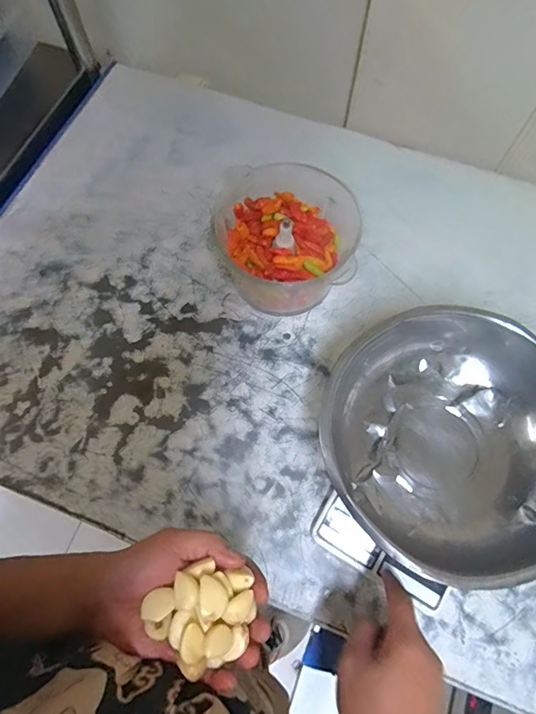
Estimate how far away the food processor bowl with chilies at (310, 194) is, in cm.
57.6
